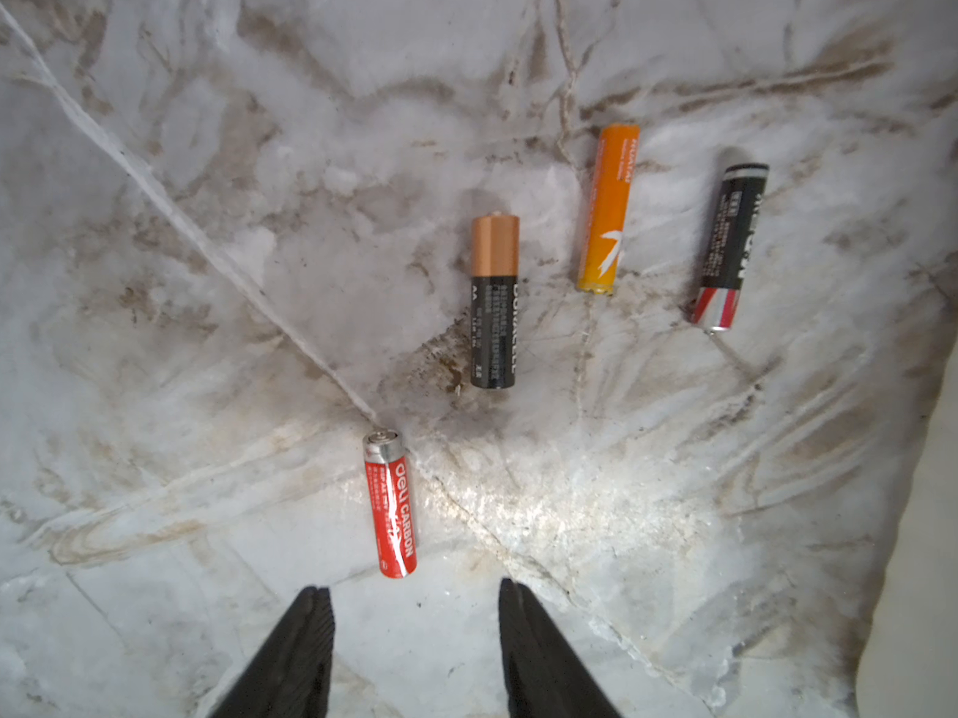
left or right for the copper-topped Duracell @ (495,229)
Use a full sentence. In this image, the copper-topped Duracell @ (495,229) sits on the gripper's right.
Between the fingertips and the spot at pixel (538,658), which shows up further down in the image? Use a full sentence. The spot at pixel (538,658) is further down in the image.
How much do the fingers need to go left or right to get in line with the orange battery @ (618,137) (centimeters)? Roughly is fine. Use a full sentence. The lateral shift required before the jaws line up with the orange battery @ (618,137) is 6 centimeters to the right.
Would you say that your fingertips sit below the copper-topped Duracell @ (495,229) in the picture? Yes.
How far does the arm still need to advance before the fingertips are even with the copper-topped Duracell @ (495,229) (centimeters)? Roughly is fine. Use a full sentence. Ignoring sideways offset, the copper-topped Duracell @ (495,229) is ahead of the fingertips along the tool axis by 6 centimeters.
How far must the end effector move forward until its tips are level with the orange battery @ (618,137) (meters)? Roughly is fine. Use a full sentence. In the gripper's forward direction, the gap from the tips to the orange battery @ (618,137) measures 0.07 meters.
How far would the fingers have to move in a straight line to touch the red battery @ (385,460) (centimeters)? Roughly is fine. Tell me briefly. The red battery @ (385,460) sits 5 centimeters from the gripper's fingertips.
